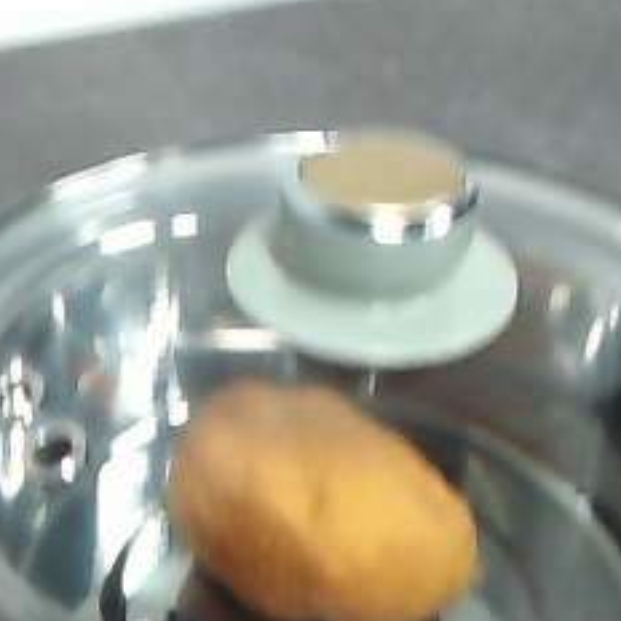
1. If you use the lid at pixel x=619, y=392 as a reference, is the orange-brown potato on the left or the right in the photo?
Left
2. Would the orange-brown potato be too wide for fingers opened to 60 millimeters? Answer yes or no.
Yes
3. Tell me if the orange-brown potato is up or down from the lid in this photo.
Down
